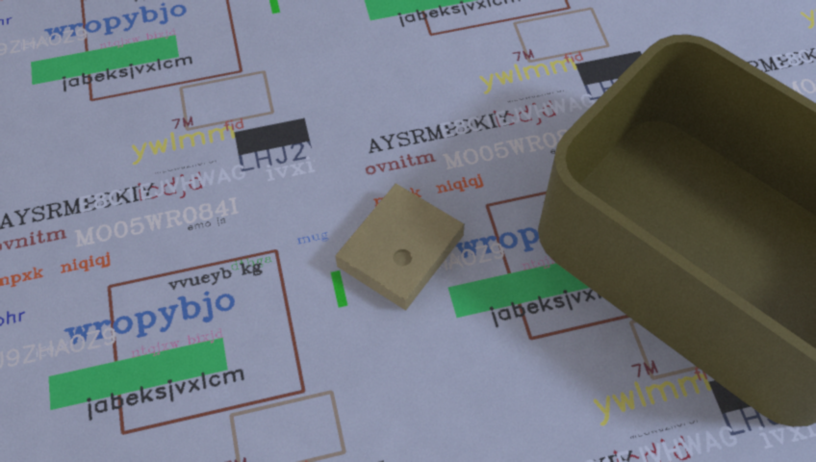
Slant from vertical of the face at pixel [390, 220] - 90°
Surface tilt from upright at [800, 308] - 90°
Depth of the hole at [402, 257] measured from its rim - 0.3 centimeters
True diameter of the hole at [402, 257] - 1.2 centimeters
